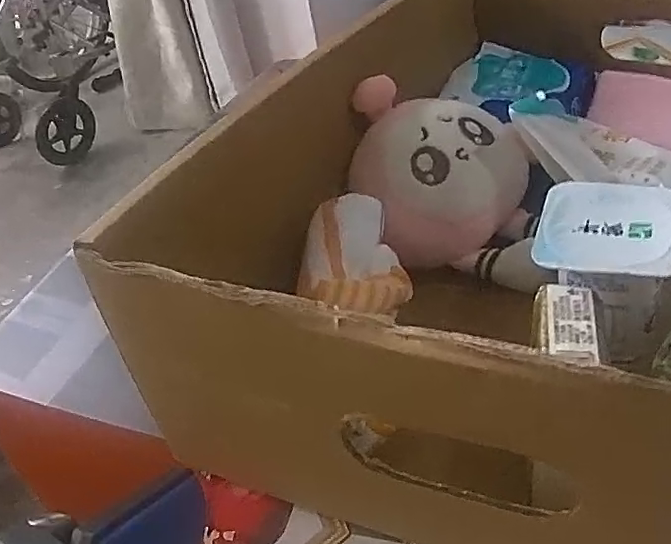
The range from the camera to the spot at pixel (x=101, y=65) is 71.5in.
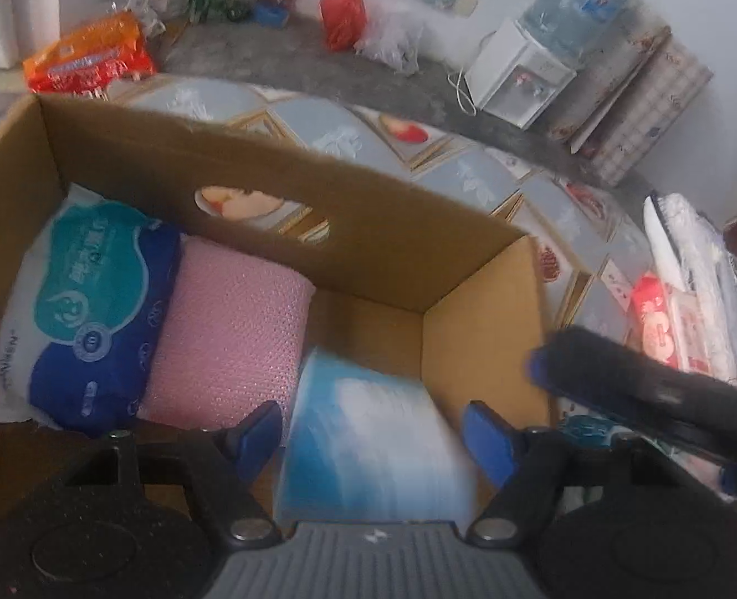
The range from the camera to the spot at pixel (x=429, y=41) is 56.8in.
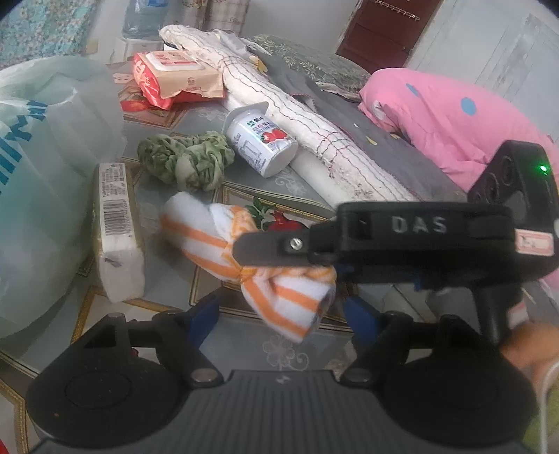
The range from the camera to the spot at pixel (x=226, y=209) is 6.7in.
